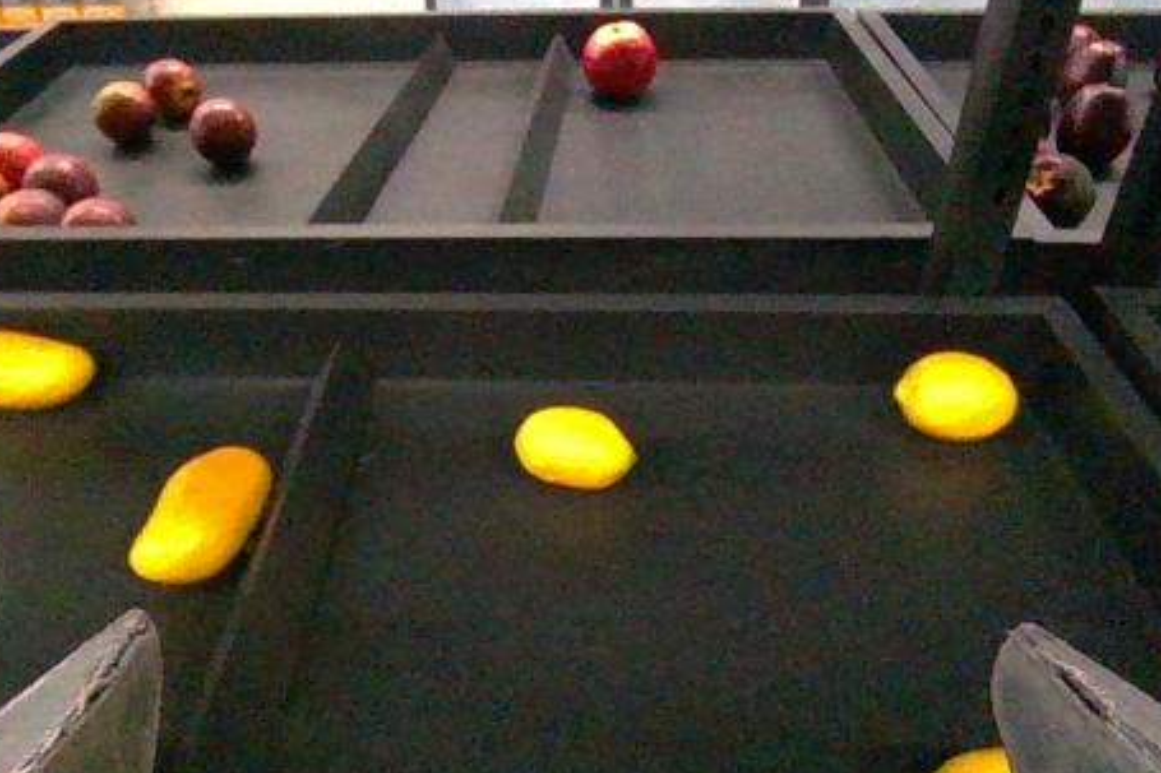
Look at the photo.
Operator: Find the true width of the lemon located at x=955, y=396. Answer in inches. Return JSON.
Robot: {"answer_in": 3}
